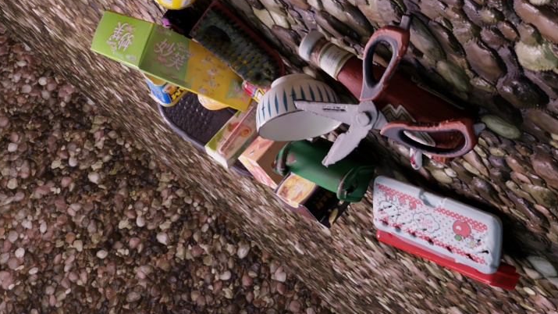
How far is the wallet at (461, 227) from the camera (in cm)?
98.5
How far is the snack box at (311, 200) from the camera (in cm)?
115.1
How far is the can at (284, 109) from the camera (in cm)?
104.0
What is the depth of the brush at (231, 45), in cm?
99.7
